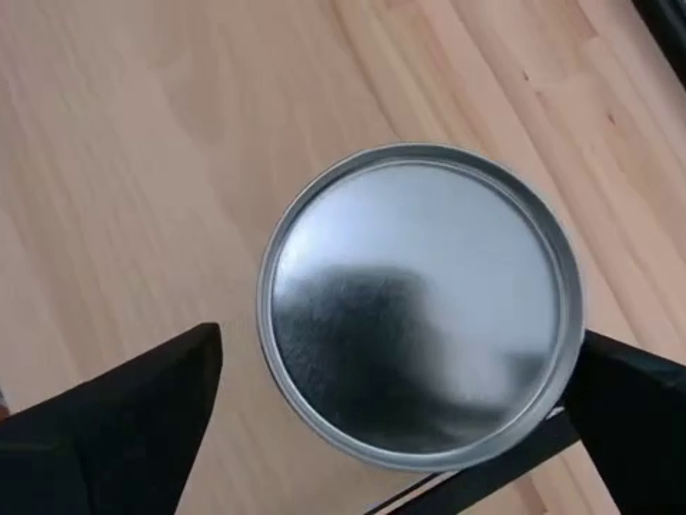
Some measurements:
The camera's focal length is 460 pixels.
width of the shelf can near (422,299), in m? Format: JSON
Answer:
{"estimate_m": 0.064}
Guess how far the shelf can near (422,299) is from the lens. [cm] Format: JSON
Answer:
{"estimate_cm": 9.2}
